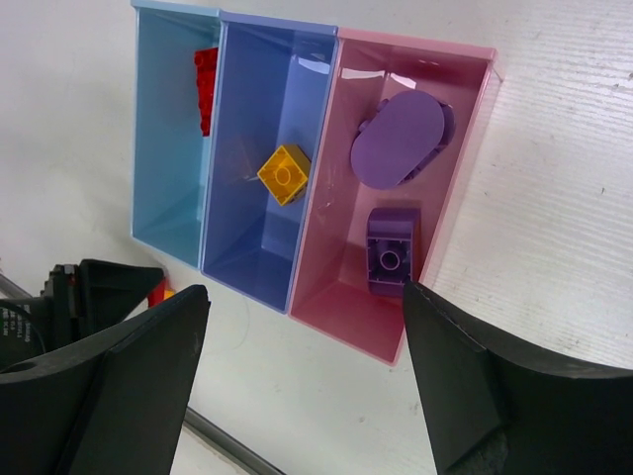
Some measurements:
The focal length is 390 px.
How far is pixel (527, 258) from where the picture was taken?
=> Roughly 9.5 in.
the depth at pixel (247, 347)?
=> Roughly 14.9 in.
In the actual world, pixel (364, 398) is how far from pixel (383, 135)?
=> Roughly 8.5 in.
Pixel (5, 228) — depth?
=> Roughly 21.8 in.
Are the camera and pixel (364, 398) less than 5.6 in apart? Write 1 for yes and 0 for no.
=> 0
